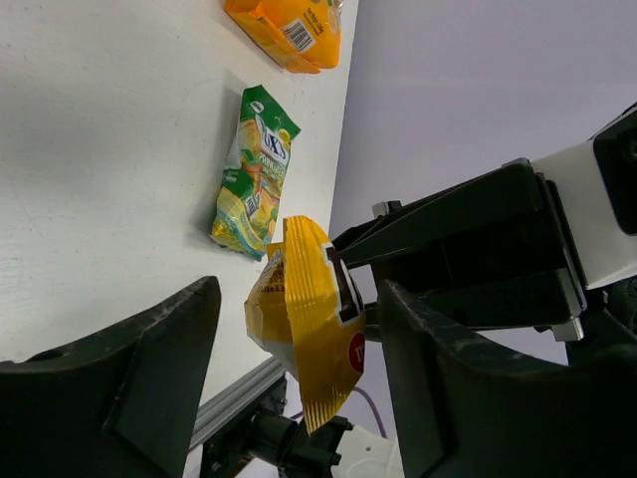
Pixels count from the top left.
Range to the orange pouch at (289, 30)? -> 0.372 metres
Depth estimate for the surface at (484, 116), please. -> 0.638 metres
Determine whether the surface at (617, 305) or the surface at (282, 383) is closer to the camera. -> the surface at (617, 305)
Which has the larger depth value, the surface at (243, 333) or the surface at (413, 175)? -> the surface at (413, 175)
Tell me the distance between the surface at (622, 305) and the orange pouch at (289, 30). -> 0.346 metres
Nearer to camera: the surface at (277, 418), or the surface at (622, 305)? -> the surface at (622, 305)
